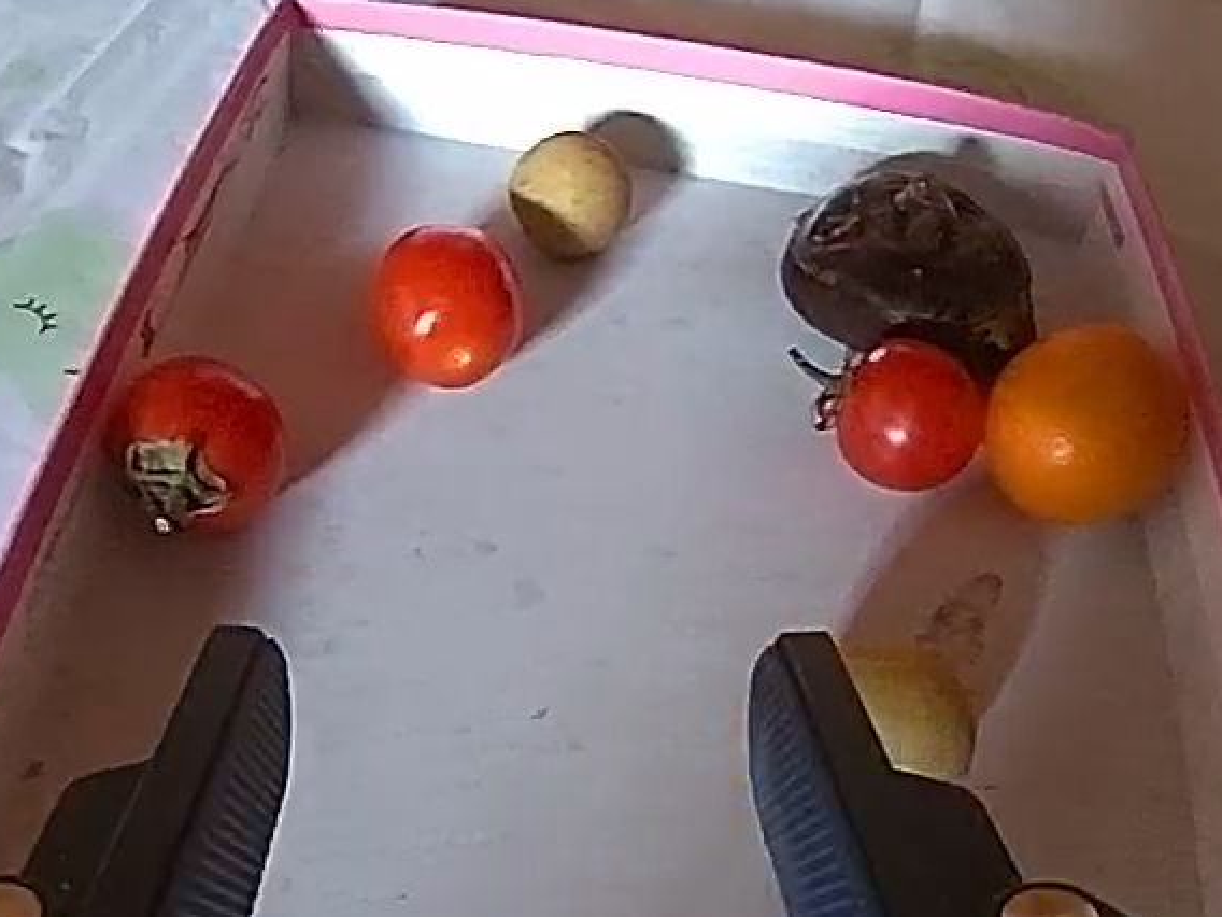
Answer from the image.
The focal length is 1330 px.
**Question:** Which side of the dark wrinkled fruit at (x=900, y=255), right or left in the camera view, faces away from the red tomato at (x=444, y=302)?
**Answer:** right

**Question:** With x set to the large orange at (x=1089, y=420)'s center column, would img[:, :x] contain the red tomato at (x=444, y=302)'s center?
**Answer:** yes

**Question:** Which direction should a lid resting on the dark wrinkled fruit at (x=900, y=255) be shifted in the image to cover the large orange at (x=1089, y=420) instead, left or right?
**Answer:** right

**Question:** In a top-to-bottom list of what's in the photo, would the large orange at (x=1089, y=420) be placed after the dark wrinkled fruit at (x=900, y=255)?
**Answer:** yes

